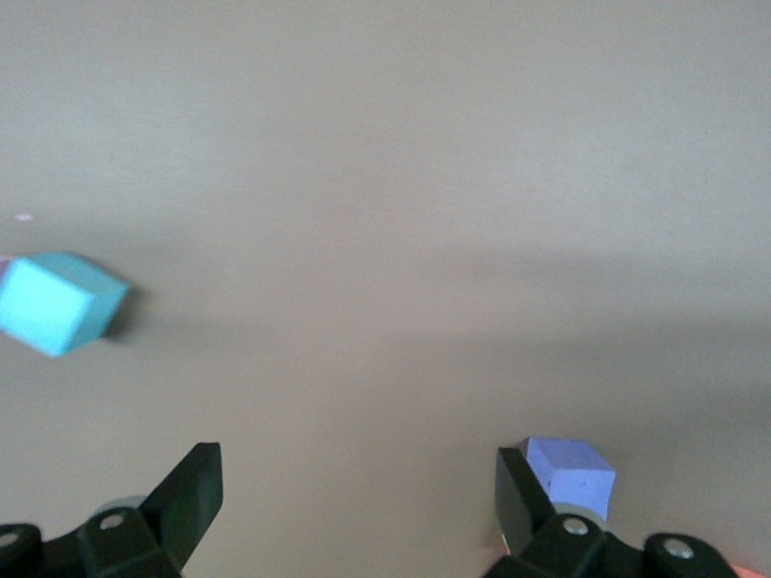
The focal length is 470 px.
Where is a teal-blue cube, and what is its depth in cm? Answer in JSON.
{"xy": [60, 301], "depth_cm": 35.8}
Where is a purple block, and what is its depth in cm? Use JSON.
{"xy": [576, 472], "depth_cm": 42.2}
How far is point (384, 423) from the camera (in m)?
0.466
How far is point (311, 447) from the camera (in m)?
0.465
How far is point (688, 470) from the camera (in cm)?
50.3
